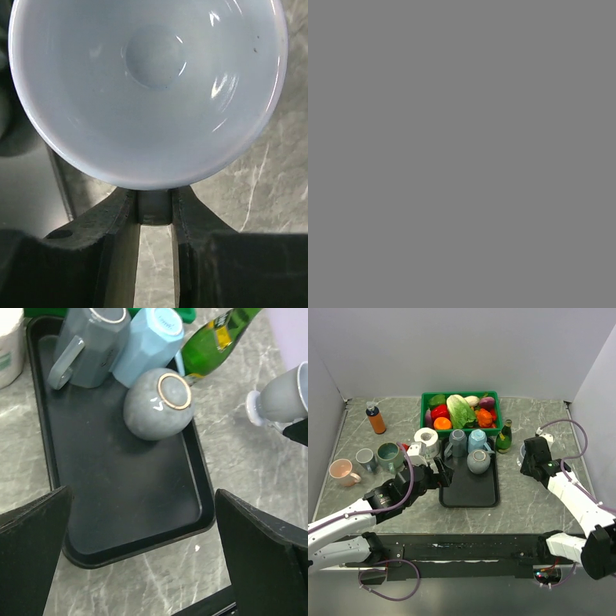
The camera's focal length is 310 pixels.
Between the point at (123, 147) and the pale footed mug seen at (146, 71), the greater distance from the camera belongs to the pale footed mug seen at (146, 71).
Between the point at (162, 124) and the point at (39, 233), the greater distance from the camera belongs to the point at (39, 233).
Along the camera's viewing axis, the point at (3, 143) is 0.293 m out.
The distance from the camera to the point at (93, 186) comes out to 0.288 m.
The picture puts the point at (75, 181) at a depth of 0.289 m.
The picture puts the point at (300, 228) at a depth of 0.269 m.
In the real scene, the point at (300, 228) and the point at (162, 124) are separated by 0.206 m, point to point.
The actual distance between the point at (123, 147) and the pale footed mug seen at (146, 71) is close to 0.043 m.
